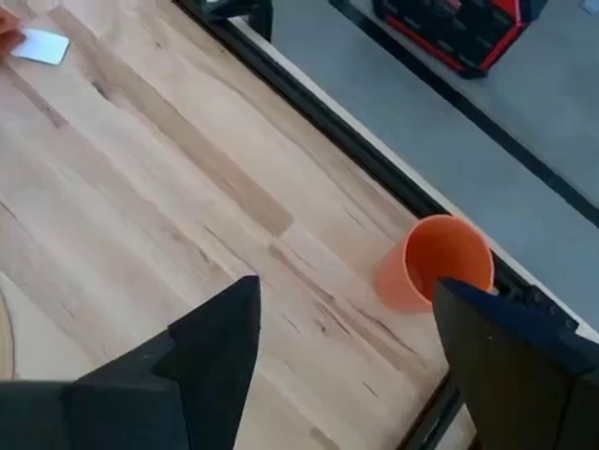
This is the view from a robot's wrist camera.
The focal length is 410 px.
<question>Does the gap between the lens and the small white tag exceed 0.91 m? True or false?</question>
<answer>false</answer>
<question>Where in the image do you see the small orange cup, and how far from the camera (in metres)?</question>
<answer>(436, 261), 0.379 m</answer>
